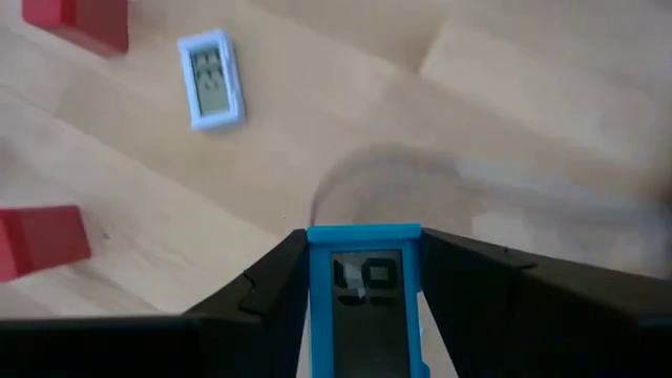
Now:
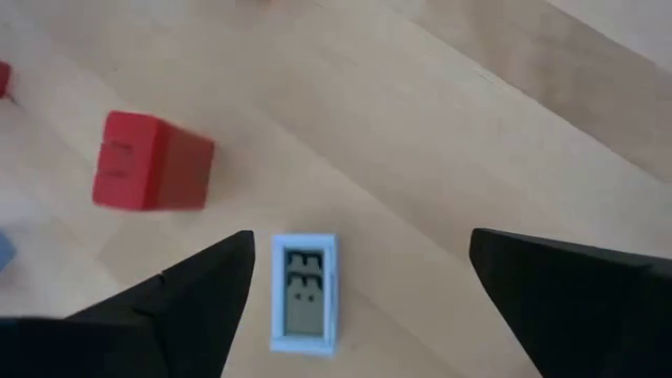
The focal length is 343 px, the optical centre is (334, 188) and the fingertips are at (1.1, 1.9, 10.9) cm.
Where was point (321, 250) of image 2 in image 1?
[216, 44]
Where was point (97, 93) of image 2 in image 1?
out of view
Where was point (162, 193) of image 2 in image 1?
[78, 18]
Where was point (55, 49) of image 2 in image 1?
out of view
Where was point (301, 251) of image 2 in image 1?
[203, 50]
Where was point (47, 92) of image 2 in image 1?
out of view
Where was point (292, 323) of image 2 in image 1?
[205, 107]
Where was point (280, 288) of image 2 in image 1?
[192, 82]
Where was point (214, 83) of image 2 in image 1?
out of view
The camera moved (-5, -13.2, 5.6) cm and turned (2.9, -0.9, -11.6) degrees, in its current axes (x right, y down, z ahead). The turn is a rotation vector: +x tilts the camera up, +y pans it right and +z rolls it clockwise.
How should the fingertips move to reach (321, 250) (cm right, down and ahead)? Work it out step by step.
Same point in image 1: (216, 44)
Lens distortion: small
With the camera's turn undone = (216, 44) rotated by (-2.9, 0.9, 11.6) degrees = (253, 45)
Disparity in y = 45 - 250 = -205 px
Pixels from centre = 45 - 188 = -143 px
Depth = (focal length × move down - pixels from centre × move ahead) / disparity = (343 × (-13.2) - (-143) × 5.6) / (-205) = (-4527.6 - (-800.8)) / (-205) = -3726.8 / (-205) = 18.2 cm
Right of the camera = (x - centre x) × depth / focal length = (321 - 334) × 18.2 / 343 = -0.7 cm
Down from the camera = (y - centre y) × depth / focal length = (250 - 188) × 18.2 / 343 = 3.3 cm
From the fingertips = (right, down, depth) - fingertips = (-0.7, 3.3, 18.2) - (1.1, 1.9, 10.9) = (-1.8, 1.4, 7.3) cm
Would the fingertips close on that exact spot? no
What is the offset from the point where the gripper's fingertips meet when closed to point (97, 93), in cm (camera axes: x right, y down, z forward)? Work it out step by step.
Same point in image 1: out of view, so can't triangulate
Depth ≈ 22.5 cm
Right of the camera ≈ -15.8 cm
Down from the camera ≈ -6.3 cm
From the fingertips = (right, down, depth) - fingertips = (-15.8, -6.3, 22.5) - (1.1, 1.9, 10.9) = (-16.9, -8.2, 11.6) cm
Would the fingertips close on that exact spot? no
